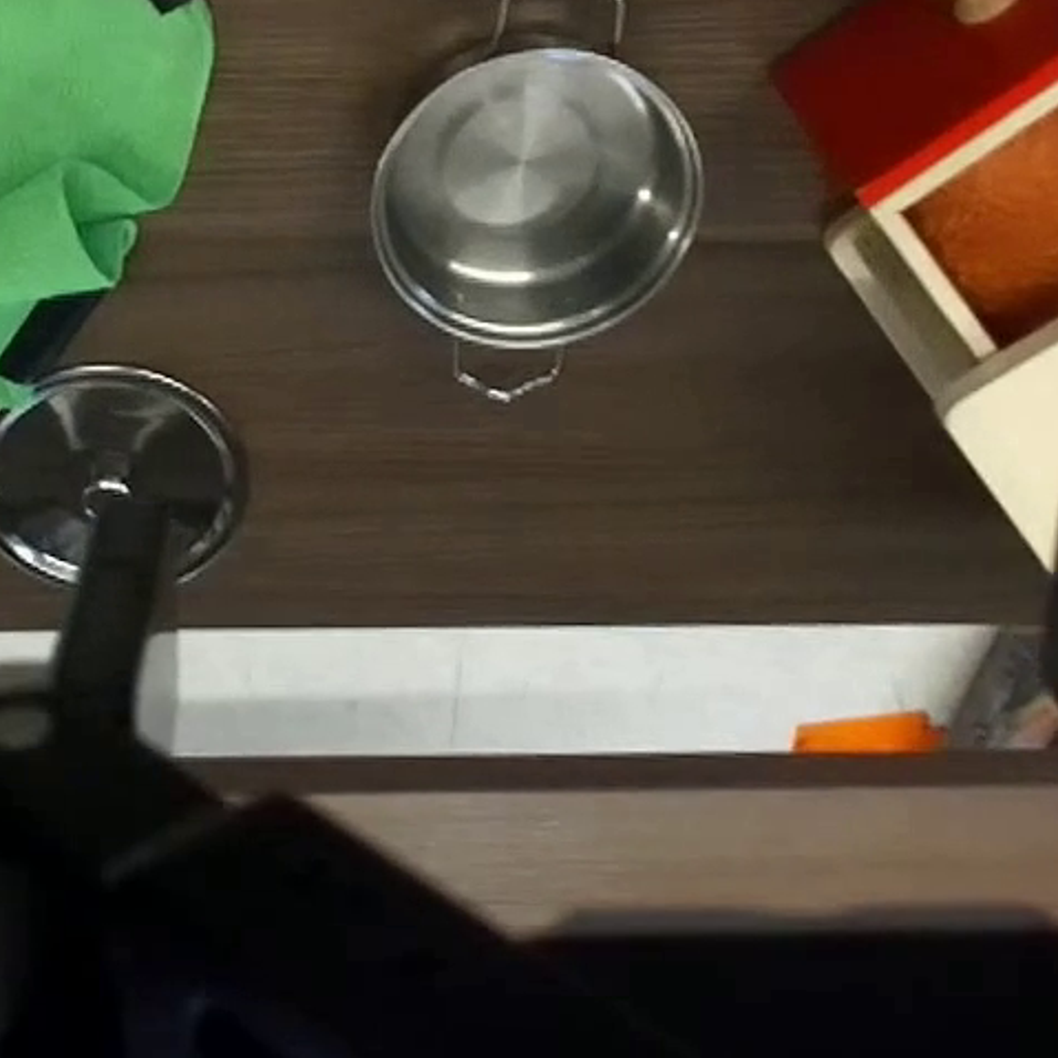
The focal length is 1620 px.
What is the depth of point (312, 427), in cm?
54.9
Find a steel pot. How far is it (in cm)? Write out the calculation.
Location: (537, 171)
Edge pixels: (400, 295), (650, 82)
Span in the image = √((650 - 400)² + (295 - 82)²) = 328 px
True span ≈ 9.7 cm
Depth = focal length × true span / span in the image = 1620 × 9.7 / 328 = 47.9 cm
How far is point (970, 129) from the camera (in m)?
0.399
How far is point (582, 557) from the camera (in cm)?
58.6
